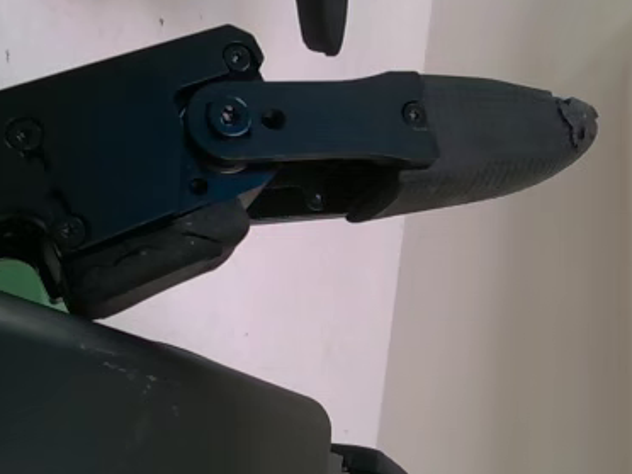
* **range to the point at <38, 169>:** 3.0in.
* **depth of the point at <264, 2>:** 15.4in.
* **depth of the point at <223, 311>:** 13.5in.
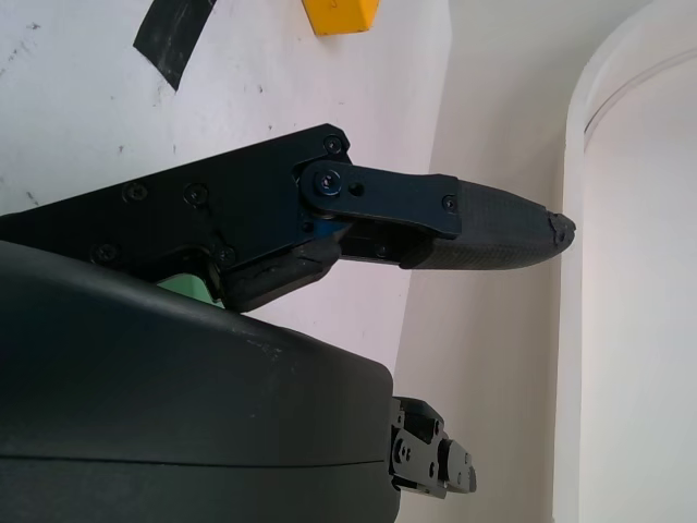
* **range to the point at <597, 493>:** 21.0in.
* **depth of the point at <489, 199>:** 3.8in.
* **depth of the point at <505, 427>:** 22.6in.
